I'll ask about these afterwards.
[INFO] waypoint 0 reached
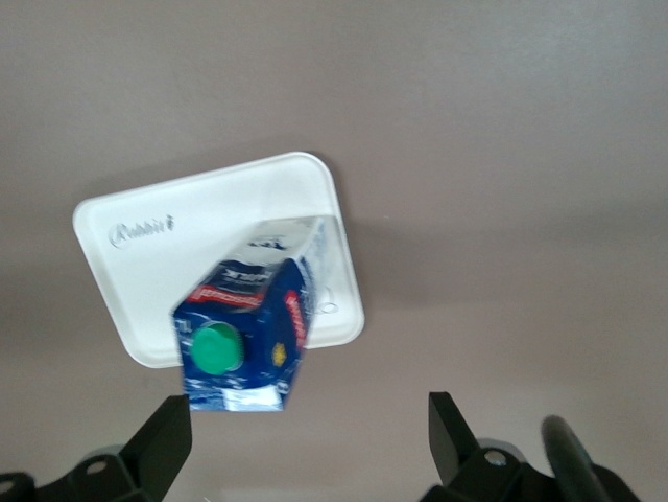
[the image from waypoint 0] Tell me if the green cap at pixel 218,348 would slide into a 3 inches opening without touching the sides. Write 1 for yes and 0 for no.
1

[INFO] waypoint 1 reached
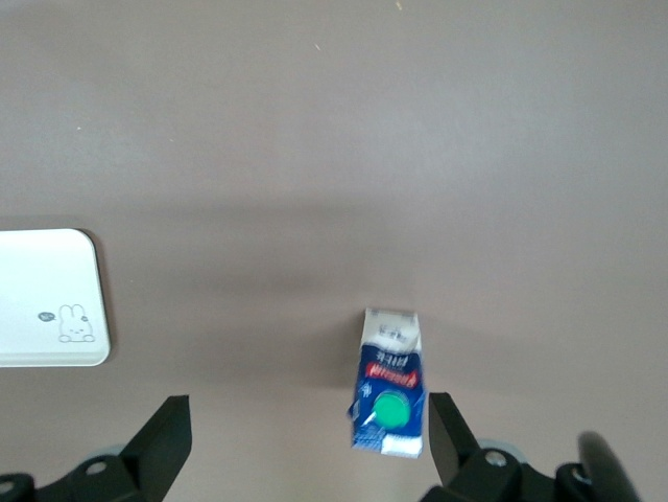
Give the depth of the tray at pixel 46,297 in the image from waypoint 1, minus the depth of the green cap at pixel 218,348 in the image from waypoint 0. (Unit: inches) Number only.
14.7

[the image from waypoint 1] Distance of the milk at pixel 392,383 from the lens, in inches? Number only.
16.5

